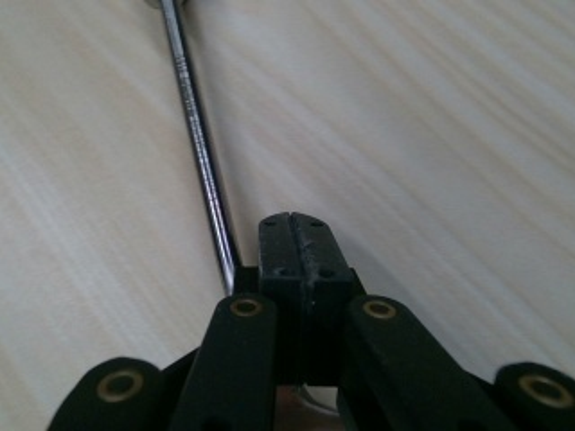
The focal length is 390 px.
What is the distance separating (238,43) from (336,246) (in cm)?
8.8

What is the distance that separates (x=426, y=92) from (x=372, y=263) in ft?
0.194

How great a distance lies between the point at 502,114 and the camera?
130 millimetres

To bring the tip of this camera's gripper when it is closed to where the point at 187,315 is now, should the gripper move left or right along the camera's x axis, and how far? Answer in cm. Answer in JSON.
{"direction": "left", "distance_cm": 2.8}

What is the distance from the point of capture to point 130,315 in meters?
0.114

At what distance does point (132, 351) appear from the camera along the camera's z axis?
0.365 feet

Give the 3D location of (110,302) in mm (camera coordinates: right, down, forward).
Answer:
(-54, 27, 114)

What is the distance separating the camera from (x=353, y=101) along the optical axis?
0.428 feet

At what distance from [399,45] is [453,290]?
8.2 cm

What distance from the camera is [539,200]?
0.406 feet

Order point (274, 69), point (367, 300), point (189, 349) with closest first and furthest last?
point (367, 300) → point (189, 349) → point (274, 69)

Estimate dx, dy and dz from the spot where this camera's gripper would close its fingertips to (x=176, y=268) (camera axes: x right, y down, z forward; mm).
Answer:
(-32, 10, 4)

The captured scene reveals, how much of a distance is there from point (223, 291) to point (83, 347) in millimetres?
46

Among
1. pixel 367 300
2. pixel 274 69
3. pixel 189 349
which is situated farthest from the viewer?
pixel 274 69

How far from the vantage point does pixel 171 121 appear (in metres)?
0.128

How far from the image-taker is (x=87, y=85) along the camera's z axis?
131mm

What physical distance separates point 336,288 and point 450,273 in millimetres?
59

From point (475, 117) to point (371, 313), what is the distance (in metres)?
0.089

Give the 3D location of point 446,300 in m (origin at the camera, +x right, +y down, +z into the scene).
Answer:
(0.045, 0.025, 0.117)

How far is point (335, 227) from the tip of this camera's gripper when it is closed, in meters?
0.019

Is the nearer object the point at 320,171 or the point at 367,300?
the point at 367,300

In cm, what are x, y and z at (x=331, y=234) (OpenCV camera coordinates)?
(1.0, 0.4, 8.9)

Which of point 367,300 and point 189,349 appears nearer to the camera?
point 367,300

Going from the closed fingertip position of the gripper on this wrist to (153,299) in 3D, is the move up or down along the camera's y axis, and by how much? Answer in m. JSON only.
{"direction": "down", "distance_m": 0.019}

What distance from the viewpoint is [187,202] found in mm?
122

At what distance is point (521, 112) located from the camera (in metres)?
0.130

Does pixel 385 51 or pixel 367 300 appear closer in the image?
pixel 367 300
